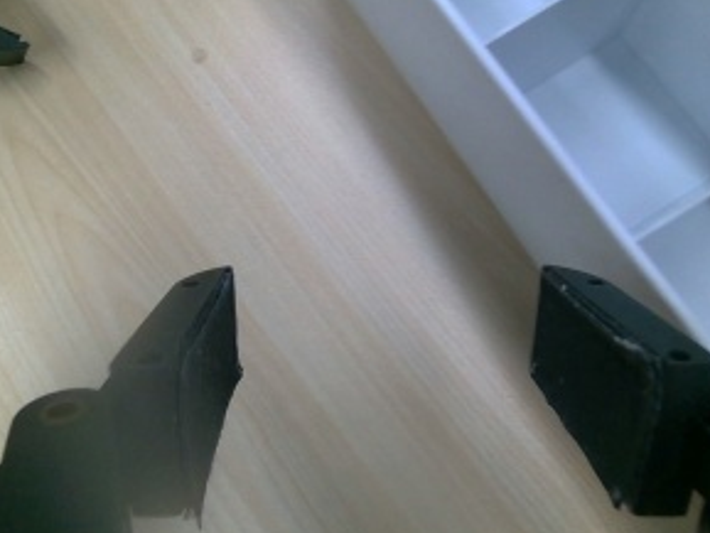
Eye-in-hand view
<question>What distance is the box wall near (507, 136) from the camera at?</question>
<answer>13 cm</answer>
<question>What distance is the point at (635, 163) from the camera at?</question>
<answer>18 cm</answer>
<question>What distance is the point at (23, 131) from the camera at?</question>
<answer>21 cm</answer>
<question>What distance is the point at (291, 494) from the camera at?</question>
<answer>18 cm</answer>
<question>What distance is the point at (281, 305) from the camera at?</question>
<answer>19 cm</answer>
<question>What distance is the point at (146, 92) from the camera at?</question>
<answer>21 cm</answer>
